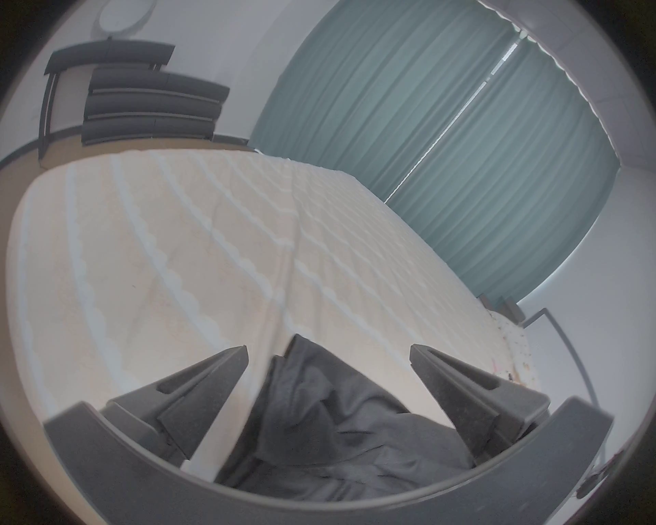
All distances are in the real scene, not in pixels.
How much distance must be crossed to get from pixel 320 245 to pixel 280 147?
5.842 feet

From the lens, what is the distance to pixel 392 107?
42.06 inches

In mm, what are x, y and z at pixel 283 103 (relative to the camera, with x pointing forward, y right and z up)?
(1355, -429, 1576)

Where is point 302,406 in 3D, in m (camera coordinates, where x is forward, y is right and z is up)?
(0.122, -0.020, -0.119)

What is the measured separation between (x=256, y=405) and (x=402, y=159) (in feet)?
5.266

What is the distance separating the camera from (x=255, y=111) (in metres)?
1.416

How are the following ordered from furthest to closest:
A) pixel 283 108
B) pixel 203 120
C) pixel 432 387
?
pixel 283 108 > pixel 203 120 > pixel 432 387

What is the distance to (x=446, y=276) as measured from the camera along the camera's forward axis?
82.0 centimetres

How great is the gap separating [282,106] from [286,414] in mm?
2130

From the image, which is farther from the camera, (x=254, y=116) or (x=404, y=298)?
(x=254, y=116)

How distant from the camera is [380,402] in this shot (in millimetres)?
158

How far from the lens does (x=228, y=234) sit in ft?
0.683

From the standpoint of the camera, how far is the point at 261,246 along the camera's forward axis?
0.748ft

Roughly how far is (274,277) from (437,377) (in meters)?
0.184

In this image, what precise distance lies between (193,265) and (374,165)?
1.534 meters

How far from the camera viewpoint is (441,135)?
1.023m

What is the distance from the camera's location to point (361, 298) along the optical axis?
0.277 meters

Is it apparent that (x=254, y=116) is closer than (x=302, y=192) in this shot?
No

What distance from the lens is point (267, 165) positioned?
0.433 metres

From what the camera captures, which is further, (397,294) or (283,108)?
(283,108)

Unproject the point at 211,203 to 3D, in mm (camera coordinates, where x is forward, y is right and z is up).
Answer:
(226, -170, 87)

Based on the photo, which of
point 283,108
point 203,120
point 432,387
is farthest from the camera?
point 283,108

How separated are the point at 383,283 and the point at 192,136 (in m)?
1.958
